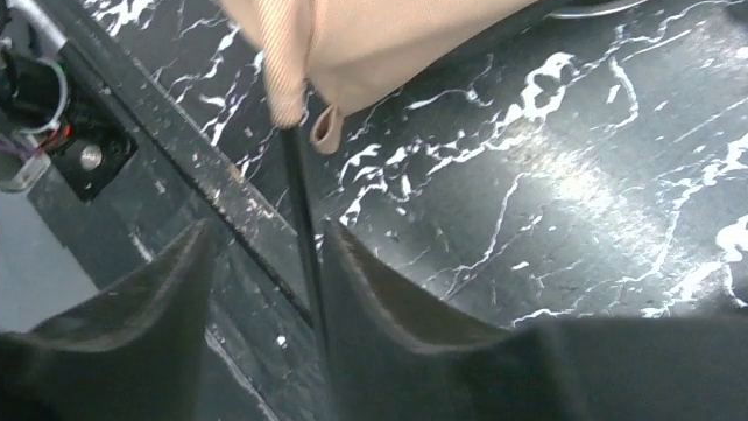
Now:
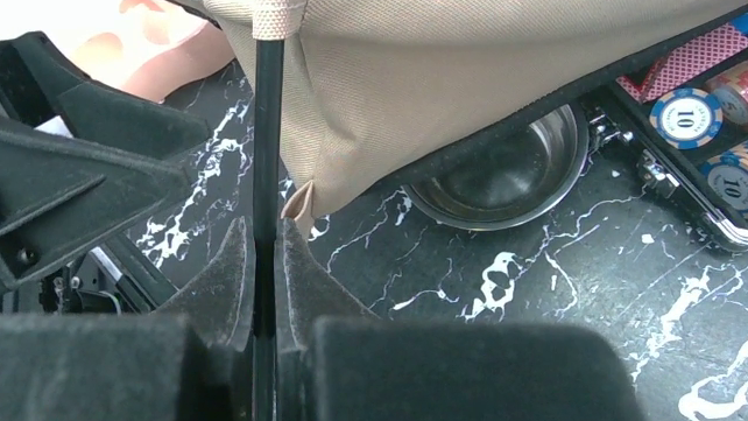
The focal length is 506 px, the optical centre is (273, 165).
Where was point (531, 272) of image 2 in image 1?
[589, 79]
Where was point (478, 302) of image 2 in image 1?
[515, 108]
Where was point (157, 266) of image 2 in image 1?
[112, 34]
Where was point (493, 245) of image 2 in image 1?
[548, 43]
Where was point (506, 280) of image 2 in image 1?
[555, 86]
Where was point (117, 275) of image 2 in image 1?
[59, 41]
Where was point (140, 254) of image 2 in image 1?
[89, 19]
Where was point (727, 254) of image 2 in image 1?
out of view
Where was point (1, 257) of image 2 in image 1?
moved
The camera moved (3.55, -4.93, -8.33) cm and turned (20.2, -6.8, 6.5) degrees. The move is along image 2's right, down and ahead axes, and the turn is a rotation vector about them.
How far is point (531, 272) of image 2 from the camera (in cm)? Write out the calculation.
In image 1: (589, 79)
Lens distortion: small
Without the rotation = (589, 79) rotated by (-20.2, 6.8, -6.5) degrees = (673, 218)
Parallax in x = 673 - 531 = 142 px
Pixels from centre = 673 - 273 = 400 px
Depth = (focal length * move right - pixels from centre * move ahead) / parallax = (506 * 3.55 - 400 * (-8.33)) / 142 = (1796.3 - (-3332)) / 142 = 5128.3 / 142 = 36.1 cm
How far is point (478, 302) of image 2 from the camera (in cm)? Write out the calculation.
In image 1: (515, 108)
Lens distortion: small
Without the rotation = (515, 108) rotated by (-20.2, 6.8, -6.5) degrees = (600, 258)
Parallax in x = 600 - 478 = 122 px
Pixels from centre = 600 - 273 = 327 px
Depth = (focal length * move right - pixels from centre * move ahead) / parallax = (506 * 3.55 - 327 * (-8.33)) / 122 = (1796.3 - (-2723.91)) / 122 = 4520.21 / 122 = 37.1 cm
